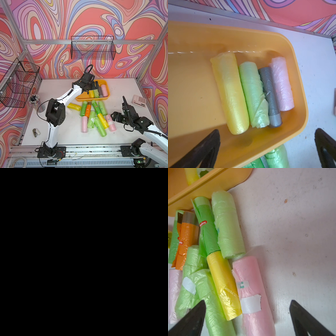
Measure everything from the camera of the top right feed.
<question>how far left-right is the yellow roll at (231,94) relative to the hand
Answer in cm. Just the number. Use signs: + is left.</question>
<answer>+7.3</answer>
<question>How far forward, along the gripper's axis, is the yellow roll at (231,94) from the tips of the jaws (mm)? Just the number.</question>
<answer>105</answer>
